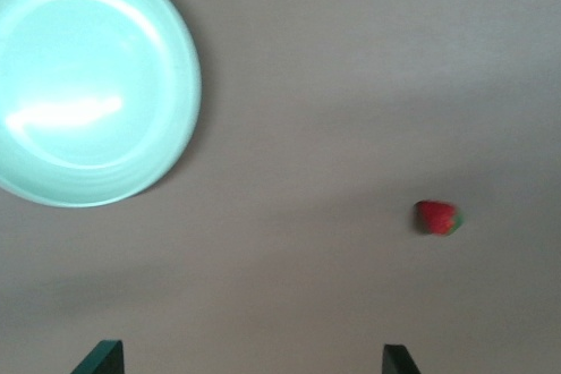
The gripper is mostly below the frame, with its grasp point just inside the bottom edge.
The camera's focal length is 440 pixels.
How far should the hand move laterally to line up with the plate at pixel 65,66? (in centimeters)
Left 16.7 centimeters
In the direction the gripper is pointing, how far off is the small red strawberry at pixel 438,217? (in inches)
Approx. 9.2 inches
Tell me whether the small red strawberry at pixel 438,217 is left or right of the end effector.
Right
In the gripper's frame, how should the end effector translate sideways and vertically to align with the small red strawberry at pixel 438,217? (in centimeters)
Right 15.0 centimeters, up 2.9 centimeters
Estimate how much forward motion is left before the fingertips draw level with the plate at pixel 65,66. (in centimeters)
Approx. 20.7 centimeters
